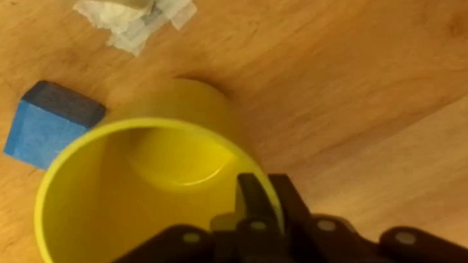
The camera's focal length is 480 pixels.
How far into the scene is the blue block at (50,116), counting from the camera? I'd say 202 mm.
